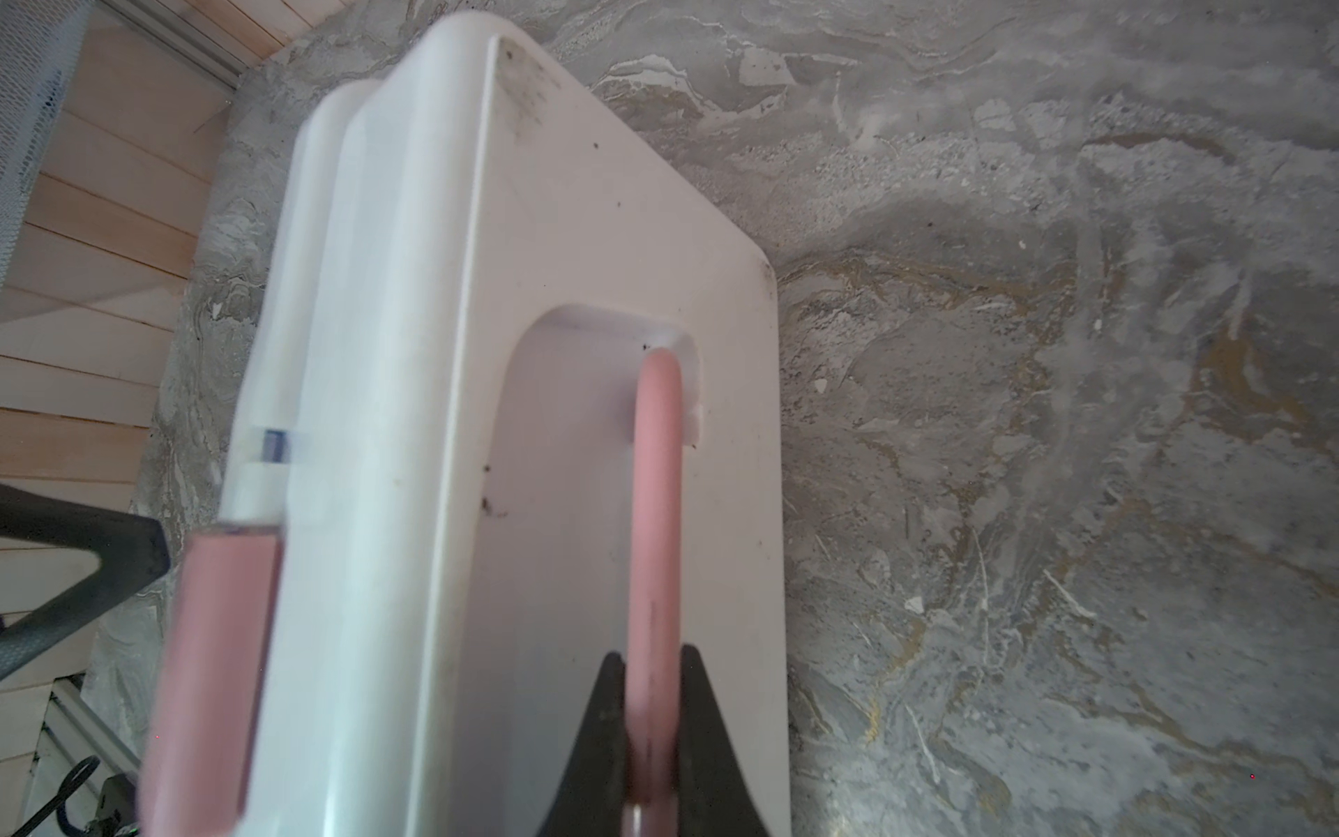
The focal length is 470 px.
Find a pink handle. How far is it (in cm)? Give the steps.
Position in the image: (197, 754)
Endpoints: (160, 678), (257, 692)
Size in pixels = √((257 − 160)² + (692 − 678)²) = 98 px
True size ≈ 1.6 cm
Distance = focal length × true size / size in pixels = 470 × 1.6 / 98 = 7.7 cm
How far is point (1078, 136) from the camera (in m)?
0.17
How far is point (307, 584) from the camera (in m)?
0.08
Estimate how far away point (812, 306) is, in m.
0.21
